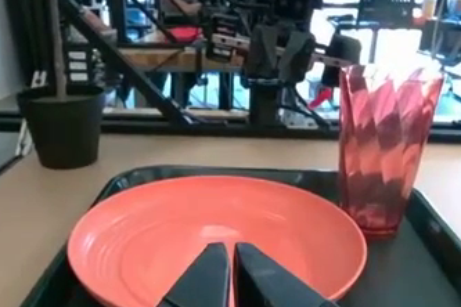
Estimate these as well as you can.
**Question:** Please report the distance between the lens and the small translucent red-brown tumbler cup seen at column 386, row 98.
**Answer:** 40.4 cm

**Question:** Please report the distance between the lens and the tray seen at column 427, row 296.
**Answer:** 36.9 cm

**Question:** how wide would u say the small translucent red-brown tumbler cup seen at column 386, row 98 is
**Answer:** 7.2 cm

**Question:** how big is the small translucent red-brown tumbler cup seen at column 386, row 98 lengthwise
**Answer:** 16.2 cm

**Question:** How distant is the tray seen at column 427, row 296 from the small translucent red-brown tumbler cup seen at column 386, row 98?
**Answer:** 17.5 cm

